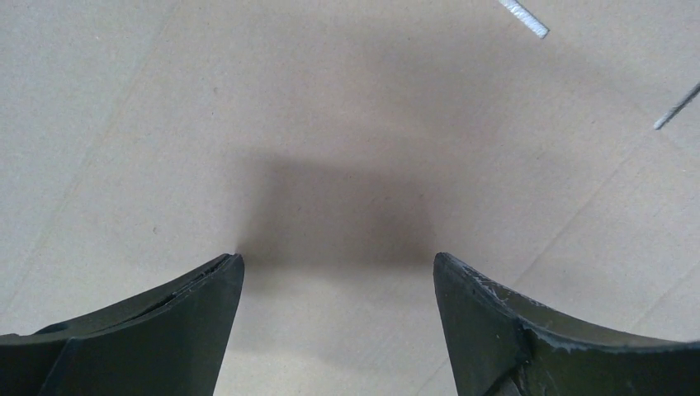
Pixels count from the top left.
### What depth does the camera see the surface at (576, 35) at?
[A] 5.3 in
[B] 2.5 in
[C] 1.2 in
[A]

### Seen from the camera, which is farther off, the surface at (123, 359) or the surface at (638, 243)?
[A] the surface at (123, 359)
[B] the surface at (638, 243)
[B]

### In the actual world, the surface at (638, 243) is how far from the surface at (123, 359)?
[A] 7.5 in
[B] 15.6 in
[A]

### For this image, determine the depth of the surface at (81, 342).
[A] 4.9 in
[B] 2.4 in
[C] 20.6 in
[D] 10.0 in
[B]

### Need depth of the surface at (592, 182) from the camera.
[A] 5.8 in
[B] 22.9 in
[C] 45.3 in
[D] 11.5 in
[A]

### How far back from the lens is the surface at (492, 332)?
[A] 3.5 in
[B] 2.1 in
[A]

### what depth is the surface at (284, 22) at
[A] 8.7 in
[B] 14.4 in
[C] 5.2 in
[C]

